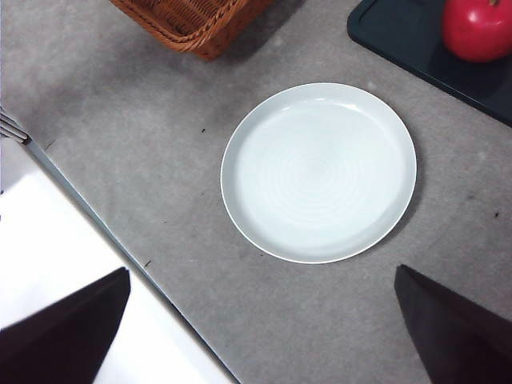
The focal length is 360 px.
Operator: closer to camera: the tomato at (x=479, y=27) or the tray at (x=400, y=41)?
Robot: The tomato.
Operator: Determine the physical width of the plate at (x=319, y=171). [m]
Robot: Approximately 0.186 meters.
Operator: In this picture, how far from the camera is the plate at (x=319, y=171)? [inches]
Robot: It's 14.1 inches away.
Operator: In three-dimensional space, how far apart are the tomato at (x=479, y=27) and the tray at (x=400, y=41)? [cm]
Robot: Just about 8.9 centimeters.
